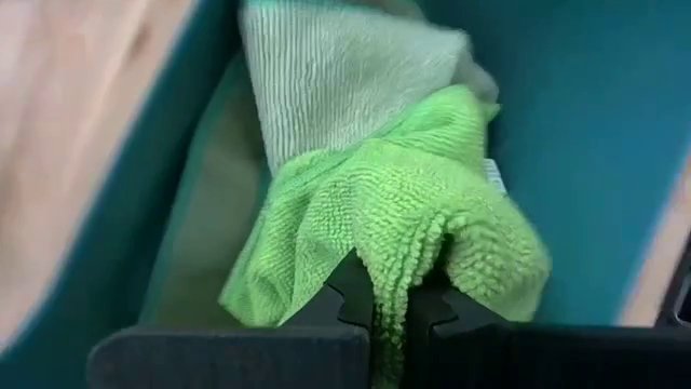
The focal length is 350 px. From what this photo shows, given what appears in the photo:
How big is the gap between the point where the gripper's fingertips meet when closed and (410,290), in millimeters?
36

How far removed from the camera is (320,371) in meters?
0.035

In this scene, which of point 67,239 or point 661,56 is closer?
point 661,56

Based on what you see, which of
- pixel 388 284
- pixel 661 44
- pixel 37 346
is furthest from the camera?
pixel 661 44

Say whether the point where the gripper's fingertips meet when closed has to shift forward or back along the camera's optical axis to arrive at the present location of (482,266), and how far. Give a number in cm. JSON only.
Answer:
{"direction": "back", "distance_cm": 3.0}

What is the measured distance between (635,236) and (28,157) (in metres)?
0.274

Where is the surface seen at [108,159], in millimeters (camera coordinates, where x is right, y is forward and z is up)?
(-126, 183, 20)

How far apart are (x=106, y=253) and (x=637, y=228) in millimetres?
209

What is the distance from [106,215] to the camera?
5.18 inches

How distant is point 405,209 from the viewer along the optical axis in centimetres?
8.5

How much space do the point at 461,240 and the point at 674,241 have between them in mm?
342

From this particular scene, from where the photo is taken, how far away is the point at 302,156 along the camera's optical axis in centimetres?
15.7

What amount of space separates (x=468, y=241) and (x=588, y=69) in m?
0.138

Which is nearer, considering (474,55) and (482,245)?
(482,245)

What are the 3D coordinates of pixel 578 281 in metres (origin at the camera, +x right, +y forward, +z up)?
(0.094, 0.142, -0.034)

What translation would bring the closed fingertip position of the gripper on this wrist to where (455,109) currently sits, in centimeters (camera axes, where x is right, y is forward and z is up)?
(3.2, 2.7, 5.3)

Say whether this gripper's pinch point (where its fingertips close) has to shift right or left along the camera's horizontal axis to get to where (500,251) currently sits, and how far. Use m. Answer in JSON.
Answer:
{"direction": "right", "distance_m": 0.026}

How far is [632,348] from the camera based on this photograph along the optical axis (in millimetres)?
35

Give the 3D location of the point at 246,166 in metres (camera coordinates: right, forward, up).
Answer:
(-0.057, 0.196, 0.017)

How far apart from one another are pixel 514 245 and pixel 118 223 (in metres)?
0.147

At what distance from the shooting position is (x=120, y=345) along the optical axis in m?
0.034

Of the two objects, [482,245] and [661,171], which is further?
[661,171]

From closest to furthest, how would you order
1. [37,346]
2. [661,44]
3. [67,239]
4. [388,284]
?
[388,284], [37,346], [661,44], [67,239]

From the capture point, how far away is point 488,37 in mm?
194

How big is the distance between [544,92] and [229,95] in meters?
0.167

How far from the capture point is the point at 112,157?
183 millimetres

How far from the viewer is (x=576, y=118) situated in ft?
0.555
